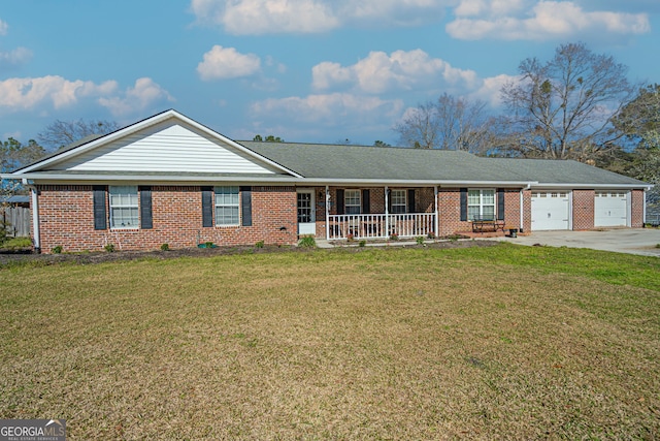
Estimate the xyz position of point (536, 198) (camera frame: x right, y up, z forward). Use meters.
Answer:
(10.60, 1.11, 20.81)

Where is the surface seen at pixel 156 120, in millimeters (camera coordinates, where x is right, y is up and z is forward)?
(-5896, 3394, 13781)

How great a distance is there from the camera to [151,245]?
1377 cm

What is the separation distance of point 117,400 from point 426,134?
46.4m

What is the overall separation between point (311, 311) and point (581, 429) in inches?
148

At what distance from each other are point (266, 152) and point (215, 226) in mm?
5480

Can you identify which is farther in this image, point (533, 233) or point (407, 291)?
point (533, 233)

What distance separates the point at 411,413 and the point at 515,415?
787mm

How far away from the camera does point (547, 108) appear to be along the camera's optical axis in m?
41.3

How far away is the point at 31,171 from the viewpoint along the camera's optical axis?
12492 millimetres

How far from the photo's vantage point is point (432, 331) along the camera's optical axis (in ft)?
16.7

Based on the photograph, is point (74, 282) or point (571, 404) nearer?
point (571, 404)

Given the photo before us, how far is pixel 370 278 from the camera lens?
8680 millimetres

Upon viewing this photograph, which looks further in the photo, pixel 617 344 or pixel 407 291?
pixel 407 291

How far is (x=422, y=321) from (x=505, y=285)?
3196 millimetres

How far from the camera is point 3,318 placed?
5.80m

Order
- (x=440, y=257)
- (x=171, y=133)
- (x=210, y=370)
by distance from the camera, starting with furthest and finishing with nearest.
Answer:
1. (x=171, y=133)
2. (x=440, y=257)
3. (x=210, y=370)

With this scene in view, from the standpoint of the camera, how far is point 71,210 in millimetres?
13008

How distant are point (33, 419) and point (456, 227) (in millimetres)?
16853

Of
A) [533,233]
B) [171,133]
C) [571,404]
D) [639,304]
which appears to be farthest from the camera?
[533,233]

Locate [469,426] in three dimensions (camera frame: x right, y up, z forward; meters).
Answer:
(1.03, -1.51, 3.00)

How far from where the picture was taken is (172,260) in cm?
1152

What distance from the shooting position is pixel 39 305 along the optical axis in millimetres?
6562
